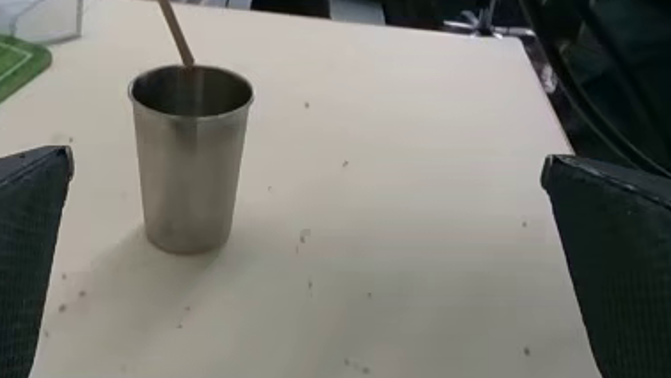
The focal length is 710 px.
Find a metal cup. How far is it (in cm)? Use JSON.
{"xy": [167, 139], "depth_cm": 32.5}
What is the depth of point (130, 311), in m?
0.321
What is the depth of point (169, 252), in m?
0.361
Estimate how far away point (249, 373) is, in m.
0.290
